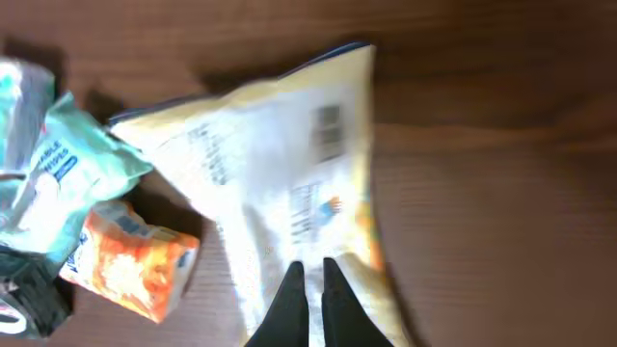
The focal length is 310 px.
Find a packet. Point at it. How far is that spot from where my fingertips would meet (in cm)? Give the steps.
Where the fingertips would meet: pixel (304, 287), depth ≈ 9.5 cm
Packet: pixel (131, 260), depth ≈ 18.2 cm
Ahead = object depth - fingertip depth = 18.2 - 9.5 = 8.7 cm
Right of the fingertips ≈ -10.2 cm
Down from the fingertips ≈ 1.7 cm
Distance = √(ahead² + right² + down²) = √(8.7² + (-10.2)² + 1.7²) = 13.5 cm
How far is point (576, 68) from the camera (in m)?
0.185
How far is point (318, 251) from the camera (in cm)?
19.1
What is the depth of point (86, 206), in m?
0.194
